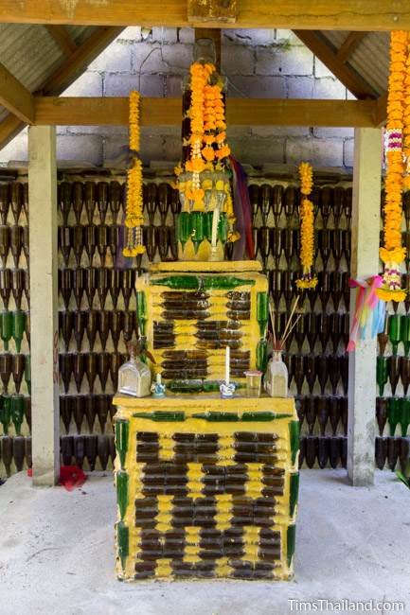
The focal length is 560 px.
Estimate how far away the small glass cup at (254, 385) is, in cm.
345.1
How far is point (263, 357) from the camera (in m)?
3.65
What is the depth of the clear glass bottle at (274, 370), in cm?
341.8
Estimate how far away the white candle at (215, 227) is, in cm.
377.0
